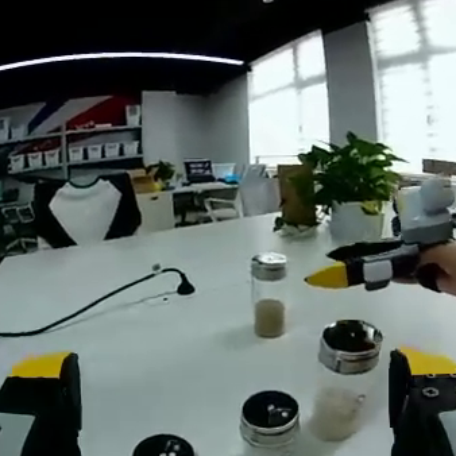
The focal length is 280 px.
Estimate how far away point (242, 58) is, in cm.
378.3
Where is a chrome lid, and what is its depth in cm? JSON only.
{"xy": [350, 343], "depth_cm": 20.4}
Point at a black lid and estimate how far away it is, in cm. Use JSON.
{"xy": [270, 429], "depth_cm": 16.2}
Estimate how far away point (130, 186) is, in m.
1.18
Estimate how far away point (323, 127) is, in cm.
301.4
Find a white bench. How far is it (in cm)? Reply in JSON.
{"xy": [201, 355], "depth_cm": 37.6}
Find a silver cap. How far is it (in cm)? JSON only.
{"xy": [269, 267], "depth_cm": 39.2}
